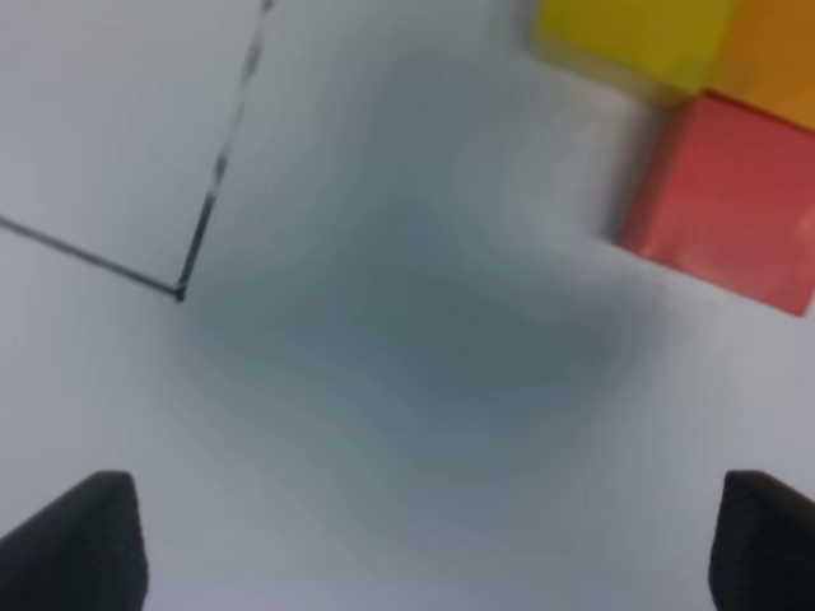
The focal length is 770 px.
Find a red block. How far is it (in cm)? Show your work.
Location: (722, 213)
Opposite edges: (710, 282), (773, 118)
Apparent size = sqrt((773 - 710)^2 + (282 - 118)^2) = 176 px
Real size: about 3.8 cm
Depth = focal length * real size / apparent size = 770 * 3.8 / 176 = 16.6 cm
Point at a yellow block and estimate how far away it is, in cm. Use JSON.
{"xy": [650, 47], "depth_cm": 16.9}
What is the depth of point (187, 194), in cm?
23.6
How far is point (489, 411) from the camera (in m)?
0.234
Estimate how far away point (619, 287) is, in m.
0.221
